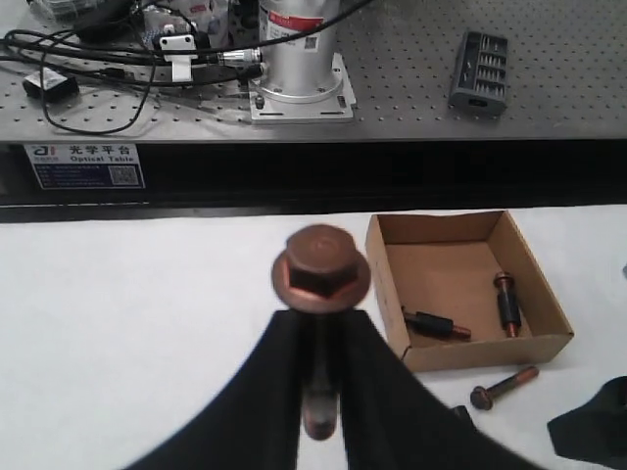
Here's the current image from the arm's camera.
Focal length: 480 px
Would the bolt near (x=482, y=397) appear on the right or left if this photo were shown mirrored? Left.
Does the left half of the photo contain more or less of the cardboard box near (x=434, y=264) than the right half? Less.
